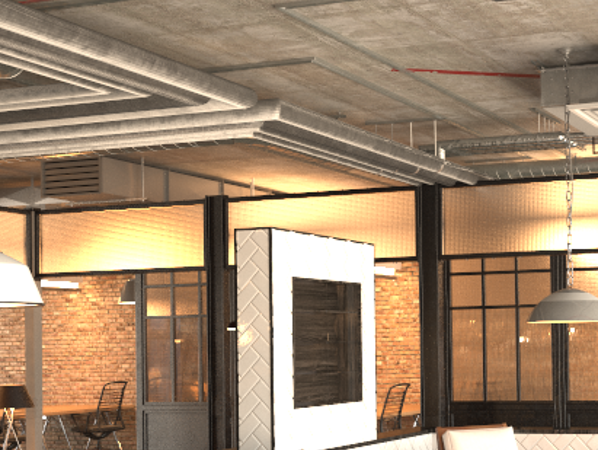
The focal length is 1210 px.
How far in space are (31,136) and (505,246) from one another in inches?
145

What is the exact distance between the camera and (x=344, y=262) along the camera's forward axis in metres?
7.64

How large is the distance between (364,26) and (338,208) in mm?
3775

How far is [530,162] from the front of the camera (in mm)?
10072

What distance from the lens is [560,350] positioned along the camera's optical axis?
10121 millimetres

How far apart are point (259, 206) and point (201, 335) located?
1962mm

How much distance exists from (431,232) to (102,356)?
8.40 metres

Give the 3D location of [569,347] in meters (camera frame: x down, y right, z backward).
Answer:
(1.04, 2.32, -10.11)

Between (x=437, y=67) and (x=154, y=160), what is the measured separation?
14.0ft

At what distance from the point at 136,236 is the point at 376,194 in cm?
233

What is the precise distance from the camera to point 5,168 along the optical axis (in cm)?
1154

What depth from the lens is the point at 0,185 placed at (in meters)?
12.7

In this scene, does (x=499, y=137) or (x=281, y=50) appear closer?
(x=281, y=50)

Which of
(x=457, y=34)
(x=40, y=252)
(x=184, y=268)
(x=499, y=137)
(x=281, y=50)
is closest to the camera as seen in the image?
(x=457, y=34)

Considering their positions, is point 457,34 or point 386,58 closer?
point 457,34

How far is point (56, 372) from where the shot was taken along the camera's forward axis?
1739 cm

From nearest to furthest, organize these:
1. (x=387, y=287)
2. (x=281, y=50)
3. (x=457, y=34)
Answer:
(x=457, y=34) < (x=281, y=50) < (x=387, y=287)

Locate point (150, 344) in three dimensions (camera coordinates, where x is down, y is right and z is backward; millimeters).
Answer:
(1177, -1393, -12161)

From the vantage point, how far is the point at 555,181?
9221mm

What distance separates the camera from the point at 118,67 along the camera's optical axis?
5.88 m

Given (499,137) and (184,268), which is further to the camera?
(184,268)

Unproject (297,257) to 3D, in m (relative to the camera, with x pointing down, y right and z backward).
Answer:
(0.19, 0.01, -7.13)

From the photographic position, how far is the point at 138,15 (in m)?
6.33
